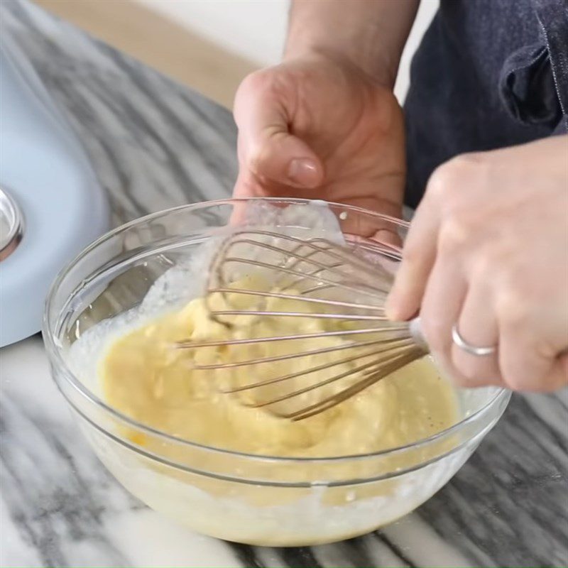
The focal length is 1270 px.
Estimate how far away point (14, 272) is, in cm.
74.5
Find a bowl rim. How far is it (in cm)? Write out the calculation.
Location: (184, 441)
Edges: (45, 299), (478, 417)
Size in the image = √((478 − 45)² + (417 − 299)²) = 449 px
Actual size ≈ 21.5 cm
Depth = focal length × actual size / size in the image = 1270 × 21.5 / 449 = 60.8 cm
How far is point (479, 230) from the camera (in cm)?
54.6
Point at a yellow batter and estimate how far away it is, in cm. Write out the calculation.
Location: (262, 431)
Edges: (103, 360), (455, 414)
Size in the image = √((455 − 103)² + (414 − 360)²) = 356 px
Actual size ≈ 18.5 cm
Depth = focal length × actual size / size in the image = 1270 × 18.5 / 356 = 66.0 cm
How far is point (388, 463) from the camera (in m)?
0.583
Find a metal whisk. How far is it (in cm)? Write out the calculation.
Location: (314, 297)
Edges: (208, 282), (419, 357)
Size in the image = √((419 − 208)² + (357 − 282)²) = 224 px
Actual size ≈ 12.3 cm
Depth = focal length × actual size / size in the image = 1270 × 12.3 / 224 = 69.7 cm
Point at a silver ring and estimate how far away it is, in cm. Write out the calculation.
Location: (468, 346)
Edges: (451, 335), (492, 354)
Size in the image = √((492 − 451)² + (354 − 335)²) = 45 px
Actual size ≈ 2.0 cm
Depth = focal length × actual size / size in the image = 1270 × 2.0 / 45 = 56.4 cm
